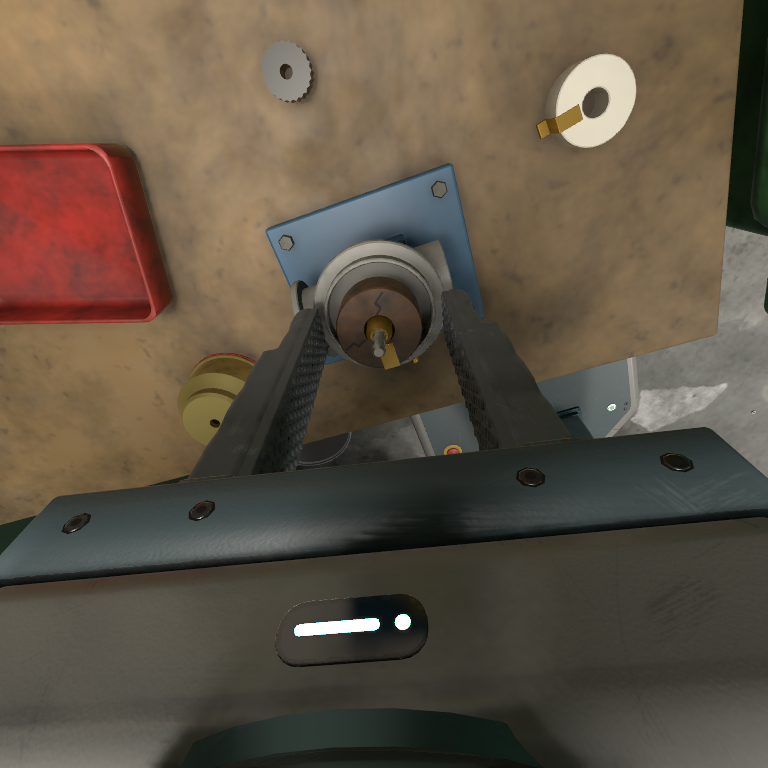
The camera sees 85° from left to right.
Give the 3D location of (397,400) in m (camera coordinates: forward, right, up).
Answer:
(0.334, 0.011, -0.013)

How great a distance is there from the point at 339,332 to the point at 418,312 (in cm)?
3.8

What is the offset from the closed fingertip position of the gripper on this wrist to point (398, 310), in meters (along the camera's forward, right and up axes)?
(-0.014, 0.007, 0.003)

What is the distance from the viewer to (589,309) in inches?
11.63

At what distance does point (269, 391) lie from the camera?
13.3 cm

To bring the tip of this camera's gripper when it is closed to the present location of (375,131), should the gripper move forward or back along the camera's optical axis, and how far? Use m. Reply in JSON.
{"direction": "forward", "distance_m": 0.036}

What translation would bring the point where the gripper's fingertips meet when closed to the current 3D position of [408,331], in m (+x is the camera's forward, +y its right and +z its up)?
(-0.009, 0.012, -0.006)

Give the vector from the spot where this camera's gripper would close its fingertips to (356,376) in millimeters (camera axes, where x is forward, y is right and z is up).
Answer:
(117, -20, -24)

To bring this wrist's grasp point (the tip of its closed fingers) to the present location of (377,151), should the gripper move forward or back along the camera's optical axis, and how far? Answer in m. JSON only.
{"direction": "forward", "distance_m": 0.041}

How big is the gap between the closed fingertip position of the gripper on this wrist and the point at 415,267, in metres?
0.03

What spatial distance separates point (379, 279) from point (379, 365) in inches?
1.62

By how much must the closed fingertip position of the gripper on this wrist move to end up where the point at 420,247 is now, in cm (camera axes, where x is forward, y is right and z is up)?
(2.1, 2.0, 4.4)

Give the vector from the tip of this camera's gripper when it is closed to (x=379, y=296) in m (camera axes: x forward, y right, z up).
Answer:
(-0.018, -0.001, 0.009)

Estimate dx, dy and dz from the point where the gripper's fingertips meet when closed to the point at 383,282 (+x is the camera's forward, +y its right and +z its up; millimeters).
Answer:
(-13, 0, 17)

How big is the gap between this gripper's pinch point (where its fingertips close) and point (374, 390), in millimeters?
128

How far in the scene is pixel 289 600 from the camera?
0.06 meters

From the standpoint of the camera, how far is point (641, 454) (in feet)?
0.24

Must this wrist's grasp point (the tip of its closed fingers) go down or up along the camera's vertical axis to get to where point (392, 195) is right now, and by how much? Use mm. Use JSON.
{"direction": "up", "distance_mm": 82}

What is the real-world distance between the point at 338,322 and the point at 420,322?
1.50 inches

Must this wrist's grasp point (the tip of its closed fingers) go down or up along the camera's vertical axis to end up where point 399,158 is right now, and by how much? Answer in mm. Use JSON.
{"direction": "up", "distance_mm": 103}
